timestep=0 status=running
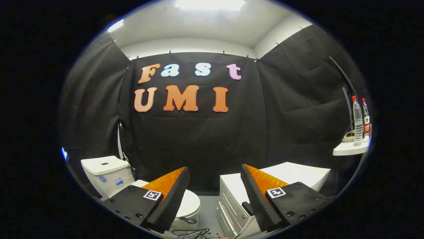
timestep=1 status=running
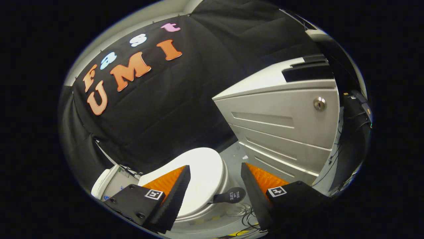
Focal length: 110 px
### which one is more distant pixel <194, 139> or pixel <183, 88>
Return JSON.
{"result": "pixel <194, 139>"}

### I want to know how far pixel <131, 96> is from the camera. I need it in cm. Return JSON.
{"result_cm": 77}

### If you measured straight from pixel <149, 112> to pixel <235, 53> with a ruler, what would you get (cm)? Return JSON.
{"result_cm": 114}

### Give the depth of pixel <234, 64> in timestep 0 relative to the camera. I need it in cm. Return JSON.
{"result_cm": 134}

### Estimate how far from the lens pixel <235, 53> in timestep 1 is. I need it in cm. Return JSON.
{"result_cm": 92}

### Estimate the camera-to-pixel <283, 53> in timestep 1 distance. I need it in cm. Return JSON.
{"result_cm": 72}

